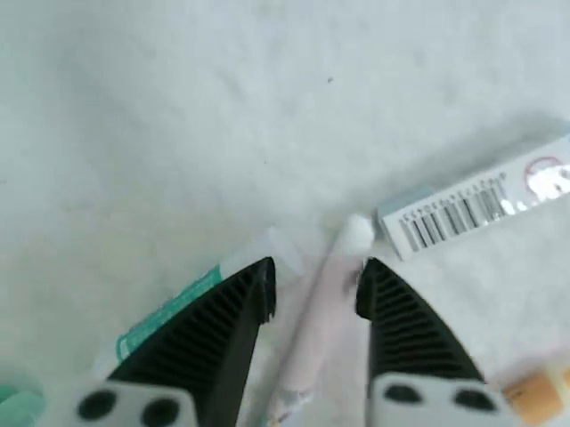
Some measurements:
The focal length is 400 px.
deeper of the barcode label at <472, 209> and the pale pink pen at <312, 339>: The pale pink pen.
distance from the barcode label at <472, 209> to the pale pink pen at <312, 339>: 3 inches.
